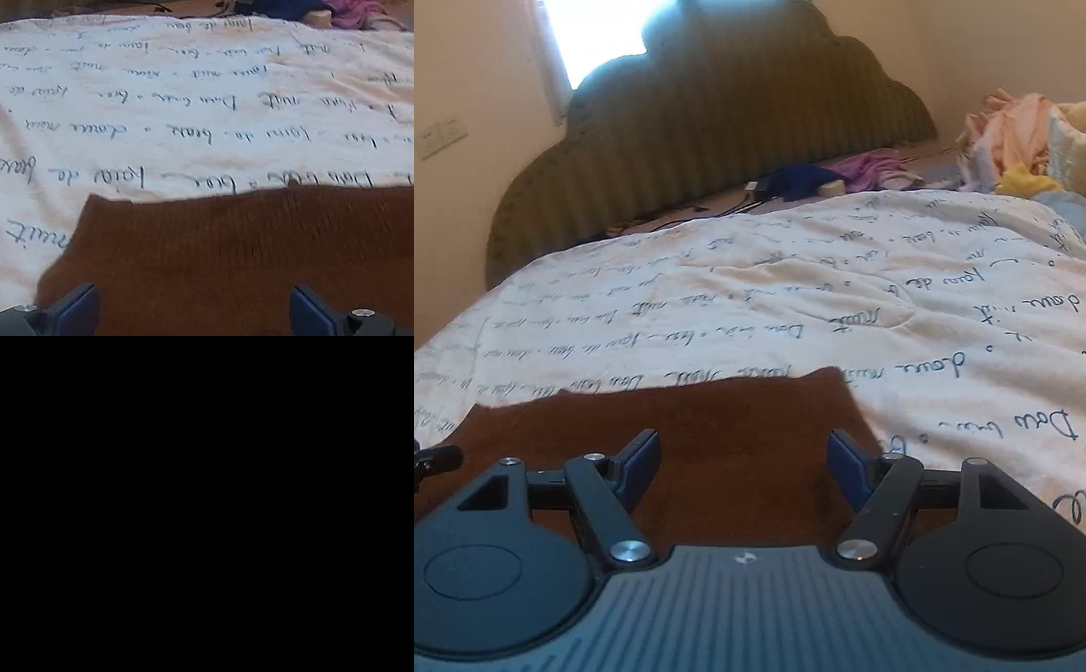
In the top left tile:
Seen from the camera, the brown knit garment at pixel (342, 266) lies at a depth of 8.1 inches.
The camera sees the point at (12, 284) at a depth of 7.3 inches.
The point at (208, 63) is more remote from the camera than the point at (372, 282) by 10.7 inches.
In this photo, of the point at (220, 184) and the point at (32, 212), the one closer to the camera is the point at (32, 212).
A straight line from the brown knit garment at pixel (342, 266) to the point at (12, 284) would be 6.6 inches long.
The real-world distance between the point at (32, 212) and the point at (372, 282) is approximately 7.8 inches.
